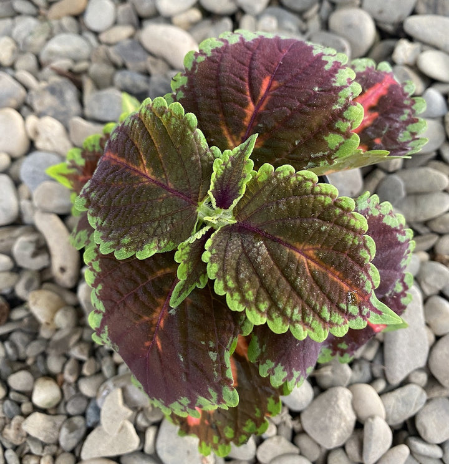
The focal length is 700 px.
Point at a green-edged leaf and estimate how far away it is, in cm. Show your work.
Pixel: (271, 98)
Endpoints: (176, 76), (357, 123)
Apparent size = √((357 − 176)² + (123 − 76)²) = 187 px
True size ≈ 7.7 cm
Distance = focal length × true size / apparent size = 700 × 7.7 / 187 = 28.8 cm
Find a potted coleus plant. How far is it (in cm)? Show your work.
Pixel: (244, 227)
Endpoints: (172, 418), (309, 43)
Apparent size = √((309 − 172)² + (418 − 43)²) = 399 px
True size ≈ 16.2 cm
Distance = focal length × true size / apparent size = 700 × 16.2 / 399 = 28.4 cm
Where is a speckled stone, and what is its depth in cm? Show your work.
Pixel: (330, 417)
Endpoints: (320, 444), (342, 386)
Apparent size = √((342 − 320)² + (444 − 386)²) = 62 px
True size ≈ 3.2 cm
Distance = focal length × true size / apparent size = 700 × 3.2 / 62 = 36.1 cm
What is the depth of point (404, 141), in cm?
31.7
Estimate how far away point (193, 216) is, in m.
0.273
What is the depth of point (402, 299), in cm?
33.3
